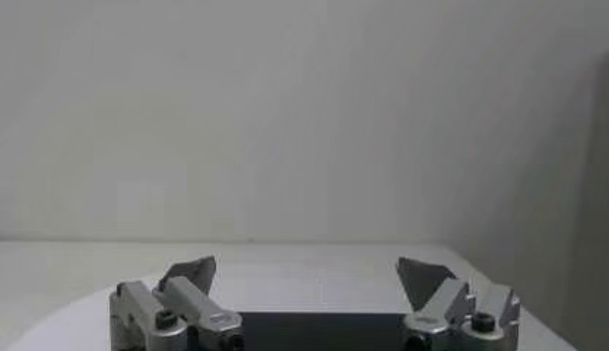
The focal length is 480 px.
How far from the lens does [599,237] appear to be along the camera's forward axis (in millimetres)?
695

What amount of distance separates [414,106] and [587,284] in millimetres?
364

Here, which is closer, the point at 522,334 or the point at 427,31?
the point at 522,334

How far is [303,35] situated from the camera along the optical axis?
2.041ft

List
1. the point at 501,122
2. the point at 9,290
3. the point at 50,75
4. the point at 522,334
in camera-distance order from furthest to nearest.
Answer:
the point at 501,122 > the point at 50,75 > the point at 9,290 > the point at 522,334

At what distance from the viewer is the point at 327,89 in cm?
63.6

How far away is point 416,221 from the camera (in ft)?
2.210

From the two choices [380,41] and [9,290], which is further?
[380,41]

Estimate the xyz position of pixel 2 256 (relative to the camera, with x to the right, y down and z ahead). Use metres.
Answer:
(-0.372, 0.100, 0.574)

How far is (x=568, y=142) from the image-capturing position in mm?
670

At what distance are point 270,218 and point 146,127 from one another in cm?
20.7

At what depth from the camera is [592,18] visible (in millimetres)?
645

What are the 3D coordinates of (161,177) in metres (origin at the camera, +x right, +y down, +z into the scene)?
(-0.194, 0.003, 0.639)

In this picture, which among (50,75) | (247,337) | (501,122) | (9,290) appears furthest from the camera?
(501,122)

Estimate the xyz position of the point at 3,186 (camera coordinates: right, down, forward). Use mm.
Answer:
(-406, 15, 627)

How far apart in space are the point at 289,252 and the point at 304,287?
0.130 metres

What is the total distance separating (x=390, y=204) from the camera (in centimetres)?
66.7

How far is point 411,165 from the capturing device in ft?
2.166

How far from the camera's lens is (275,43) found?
24.45 inches

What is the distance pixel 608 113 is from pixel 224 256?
0.555 meters

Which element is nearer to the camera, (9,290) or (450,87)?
(9,290)

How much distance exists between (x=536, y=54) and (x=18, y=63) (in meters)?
0.690

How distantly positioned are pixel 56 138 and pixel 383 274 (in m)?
0.456
